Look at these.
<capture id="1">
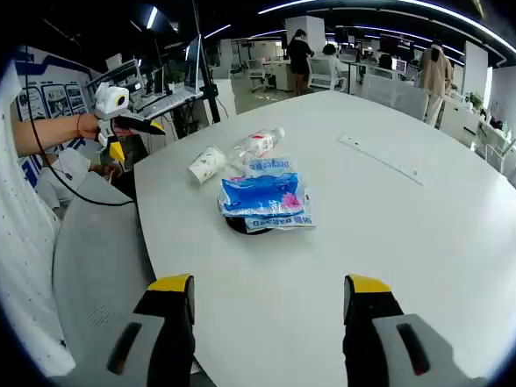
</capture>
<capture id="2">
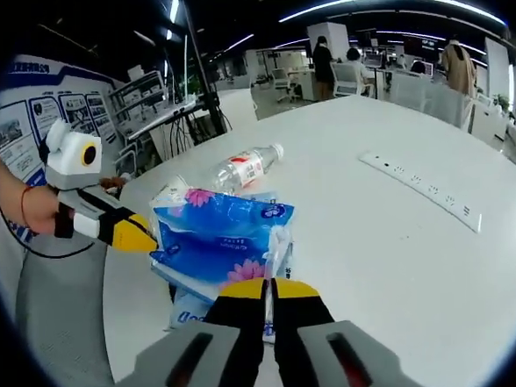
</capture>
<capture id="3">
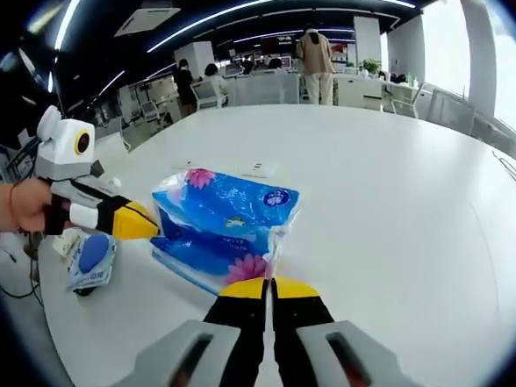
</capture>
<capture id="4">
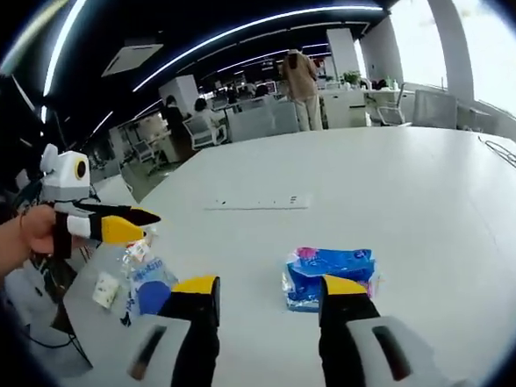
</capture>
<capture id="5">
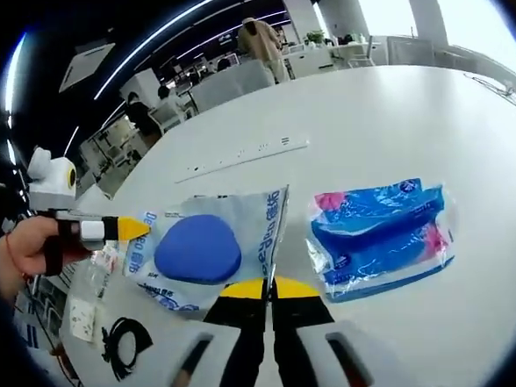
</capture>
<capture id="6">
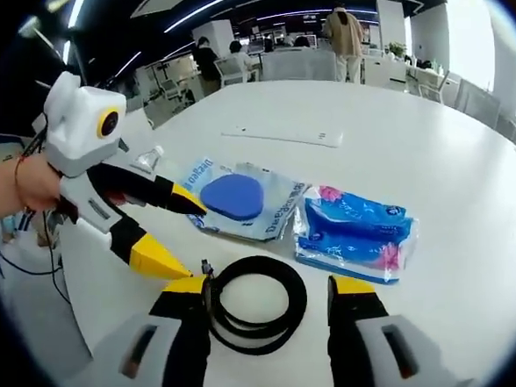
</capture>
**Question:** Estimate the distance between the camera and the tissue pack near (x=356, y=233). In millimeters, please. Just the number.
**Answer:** 179

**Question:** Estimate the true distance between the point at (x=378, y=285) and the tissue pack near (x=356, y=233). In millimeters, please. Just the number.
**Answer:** 66

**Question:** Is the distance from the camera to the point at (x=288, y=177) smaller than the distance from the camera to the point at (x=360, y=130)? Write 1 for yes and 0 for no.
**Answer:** 1

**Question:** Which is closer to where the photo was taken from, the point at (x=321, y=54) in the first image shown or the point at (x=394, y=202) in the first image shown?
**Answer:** point at (x=394, y=202) in the first image shown

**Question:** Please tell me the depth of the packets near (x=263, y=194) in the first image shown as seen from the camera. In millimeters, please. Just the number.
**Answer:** 307

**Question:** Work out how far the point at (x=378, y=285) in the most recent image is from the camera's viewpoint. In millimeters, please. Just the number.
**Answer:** 148

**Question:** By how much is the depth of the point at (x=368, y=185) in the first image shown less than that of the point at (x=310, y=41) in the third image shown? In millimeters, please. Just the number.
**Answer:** 1318

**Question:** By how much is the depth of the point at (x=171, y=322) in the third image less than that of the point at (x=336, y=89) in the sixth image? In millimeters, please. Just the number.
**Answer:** 446

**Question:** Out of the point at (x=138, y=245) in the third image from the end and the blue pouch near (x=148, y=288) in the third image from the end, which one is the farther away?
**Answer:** point at (x=138, y=245) in the third image from the end

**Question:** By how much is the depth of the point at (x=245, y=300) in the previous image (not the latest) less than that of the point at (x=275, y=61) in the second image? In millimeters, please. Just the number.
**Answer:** 4147

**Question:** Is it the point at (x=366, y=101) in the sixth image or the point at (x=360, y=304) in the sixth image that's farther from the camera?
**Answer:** point at (x=366, y=101) in the sixth image

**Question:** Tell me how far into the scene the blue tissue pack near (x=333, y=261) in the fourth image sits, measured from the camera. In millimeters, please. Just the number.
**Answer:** 268

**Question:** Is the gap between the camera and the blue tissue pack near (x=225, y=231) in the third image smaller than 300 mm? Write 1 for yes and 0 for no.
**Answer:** 1

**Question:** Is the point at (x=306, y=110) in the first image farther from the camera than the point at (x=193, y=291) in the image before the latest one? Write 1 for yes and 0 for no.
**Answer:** 1

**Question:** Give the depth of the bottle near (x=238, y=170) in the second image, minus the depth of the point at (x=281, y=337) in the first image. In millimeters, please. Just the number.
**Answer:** 141

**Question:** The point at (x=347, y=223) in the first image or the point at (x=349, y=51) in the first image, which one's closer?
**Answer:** point at (x=347, y=223) in the first image

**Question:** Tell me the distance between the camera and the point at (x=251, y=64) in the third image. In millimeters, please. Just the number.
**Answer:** 2821

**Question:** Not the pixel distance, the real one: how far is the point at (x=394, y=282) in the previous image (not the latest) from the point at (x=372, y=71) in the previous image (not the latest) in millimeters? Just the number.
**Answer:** 781

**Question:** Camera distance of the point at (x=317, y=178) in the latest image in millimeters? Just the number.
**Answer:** 280

